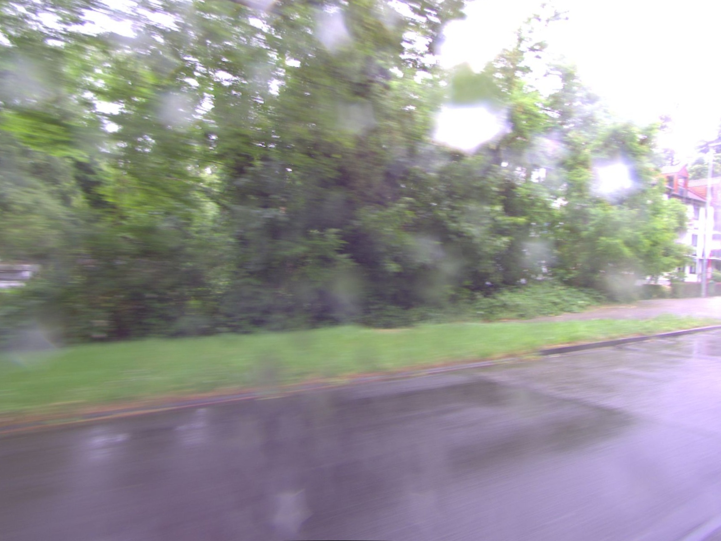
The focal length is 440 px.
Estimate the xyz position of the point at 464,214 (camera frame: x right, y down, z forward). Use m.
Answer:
(3.47, -1.82, 15.12)

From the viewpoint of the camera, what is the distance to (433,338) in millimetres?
7897

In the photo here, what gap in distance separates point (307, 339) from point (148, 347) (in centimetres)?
249

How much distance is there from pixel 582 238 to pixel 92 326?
1899 cm

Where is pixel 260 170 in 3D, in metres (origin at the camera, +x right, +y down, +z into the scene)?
(-3.07, -2.93, 13.46)

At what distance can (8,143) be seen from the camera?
22.5 m

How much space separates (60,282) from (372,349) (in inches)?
376

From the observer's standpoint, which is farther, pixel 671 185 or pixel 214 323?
pixel 671 185

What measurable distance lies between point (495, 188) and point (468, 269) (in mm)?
3216

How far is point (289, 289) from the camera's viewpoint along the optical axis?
16533mm

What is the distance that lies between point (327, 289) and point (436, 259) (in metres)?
3.73

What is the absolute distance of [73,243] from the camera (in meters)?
12.3

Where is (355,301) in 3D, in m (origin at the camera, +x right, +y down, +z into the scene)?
(-0.18, 0.96, 14.11)

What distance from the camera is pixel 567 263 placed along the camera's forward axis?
20539mm

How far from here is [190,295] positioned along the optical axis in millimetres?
12912

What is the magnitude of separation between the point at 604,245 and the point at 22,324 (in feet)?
63.7

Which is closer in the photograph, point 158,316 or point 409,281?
point 158,316

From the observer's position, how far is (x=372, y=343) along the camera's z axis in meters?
7.40

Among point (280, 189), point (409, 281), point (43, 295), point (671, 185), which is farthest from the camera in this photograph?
point (671, 185)

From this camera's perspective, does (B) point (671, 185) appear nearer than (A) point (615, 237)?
No

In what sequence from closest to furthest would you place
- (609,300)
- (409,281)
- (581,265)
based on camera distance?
1. (409,281)
2. (609,300)
3. (581,265)

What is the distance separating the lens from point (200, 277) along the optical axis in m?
13.3

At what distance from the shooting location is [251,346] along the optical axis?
270 inches
